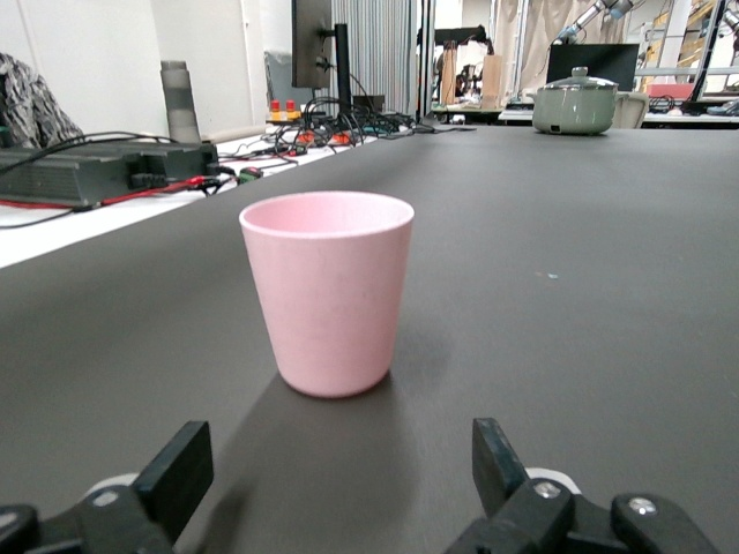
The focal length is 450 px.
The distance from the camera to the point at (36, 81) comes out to 143cm.
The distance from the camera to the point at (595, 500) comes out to 15cm.
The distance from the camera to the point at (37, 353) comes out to 25cm.
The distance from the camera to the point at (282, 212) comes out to 22cm.
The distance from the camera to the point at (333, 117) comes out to 148cm.
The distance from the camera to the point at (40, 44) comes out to 201cm.
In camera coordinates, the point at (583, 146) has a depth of 115cm.
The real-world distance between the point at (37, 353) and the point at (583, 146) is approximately 122cm.
